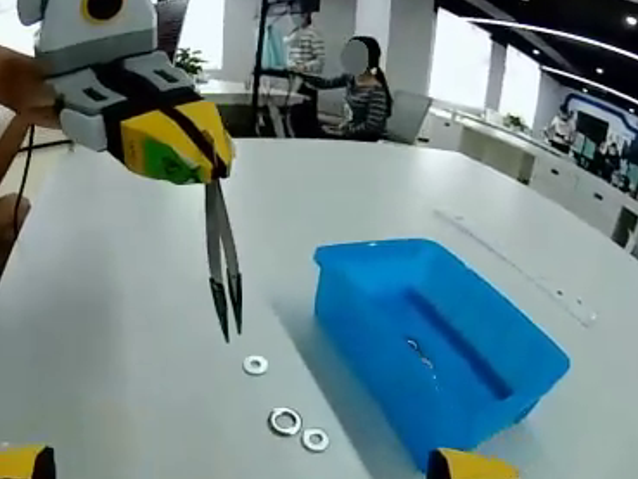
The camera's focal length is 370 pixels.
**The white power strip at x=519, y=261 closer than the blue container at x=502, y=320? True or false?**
false

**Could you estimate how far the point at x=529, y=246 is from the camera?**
About 520 millimetres.

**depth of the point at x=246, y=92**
2183 millimetres from the camera.

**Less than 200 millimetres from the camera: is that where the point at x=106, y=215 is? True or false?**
false

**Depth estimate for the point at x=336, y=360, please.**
Close to 238 millimetres.

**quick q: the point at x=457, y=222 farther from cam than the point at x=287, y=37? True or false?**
false

